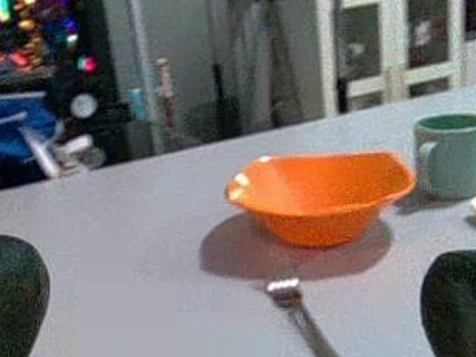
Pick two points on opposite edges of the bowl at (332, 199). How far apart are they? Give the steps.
True size ≈ 15.5 cm
Opposite edges: (236, 204), (401, 197)
Apparent size = √((401 - 236)² + (204 - 197)²) = 165 px
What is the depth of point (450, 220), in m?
0.62
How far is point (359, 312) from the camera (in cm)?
48.2
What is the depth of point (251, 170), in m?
0.71
